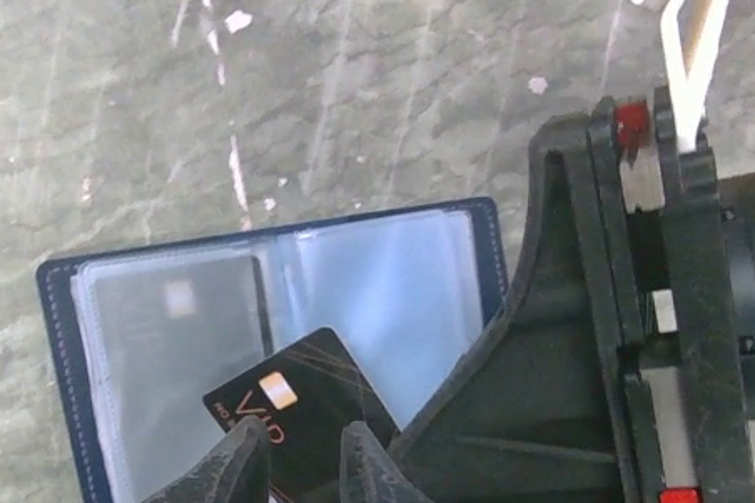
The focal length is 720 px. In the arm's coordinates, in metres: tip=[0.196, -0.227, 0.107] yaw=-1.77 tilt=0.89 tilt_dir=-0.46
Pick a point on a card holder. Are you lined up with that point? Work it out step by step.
Card holder: pixel (176, 313)
Going straight down, the gripper lands at: (240, 393)
Error right in the picture ~ -0.018 m
Error up in the picture ~ 0.025 m
Picture right, in the arm's axes = (cos(yaw), sin(yaw)) = (cos(-1.77), sin(-1.77)) = (-0.198, -0.980)
Picture up, in the arm's axes = (-sin(yaw), cos(yaw)) = (0.980, -0.198)
Move = error right * picture right + error up * picture up = -0.018 * (-0.198, -0.980) + 0.025 * (0.980, -0.198) = (0.028, 0.013) m
Target = tip + move = (0.196, -0.227) + (0.028, 0.013) = (0.224, -0.214) m
Distance to move = sqrt(0.028**2 + 0.013**2) = 0.031 m
Lined up (within 0.02 m)? 0.031 >= 0.02, so no
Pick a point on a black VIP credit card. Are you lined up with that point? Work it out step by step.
Black VIP credit card: pixel (308, 393)
Going straight down, the gripper lands at: (240, 393)
Error right in the picture ~ 0.023 m
Error up in the picture ~ -0.001 m
Picture right, in the arm's axes = (cos(yaw), sin(yaw)) = (cos(-1.77), sin(-1.77)) = (-0.198, -0.980)
Picture up, in the arm's axes = (-sin(yaw), cos(yaw)) = (0.980, -0.198)
Move = error right * picture right + error up * picture up = 0.023 * (-0.198, -0.980) + (-0.001) * (0.980, -0.198) = (-0.006, -0.022) m
Target = tip + move = (0.196, -0.227) + (-0.006, -0.022) = (0.190, -0.249) m
Distance to move = sqrt((-0.006)**2 + (-0.022)**2) = 0.023 m
Lined up (within 0.02 m)? 0.023 >= 0.02, so no
